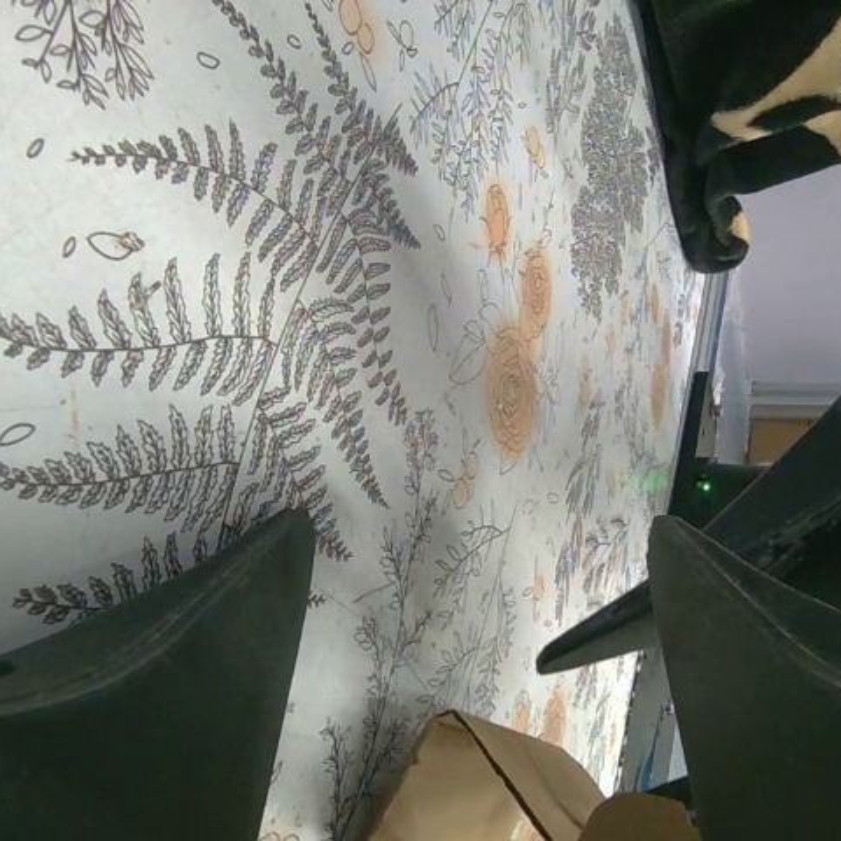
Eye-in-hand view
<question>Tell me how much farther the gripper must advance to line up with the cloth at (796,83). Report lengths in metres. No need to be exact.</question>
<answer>about 0.30 m</answer>
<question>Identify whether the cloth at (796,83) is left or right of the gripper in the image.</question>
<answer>right</answer>
